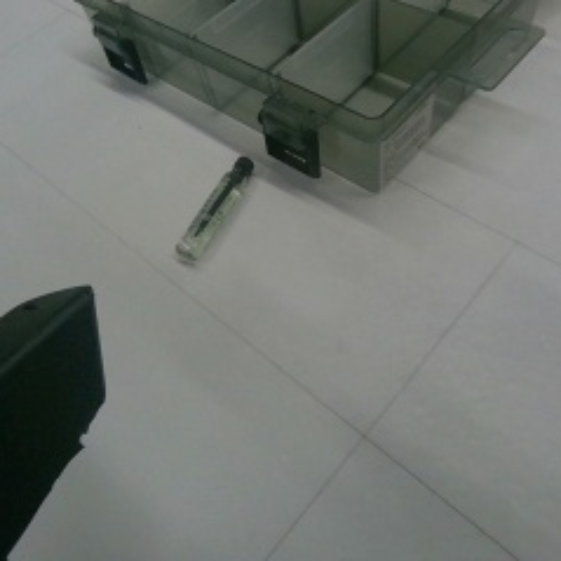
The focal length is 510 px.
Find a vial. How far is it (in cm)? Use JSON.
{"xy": [212, 210], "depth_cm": 21.0}
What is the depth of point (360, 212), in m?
0.208
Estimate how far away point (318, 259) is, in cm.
19.8
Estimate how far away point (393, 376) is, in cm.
17.1
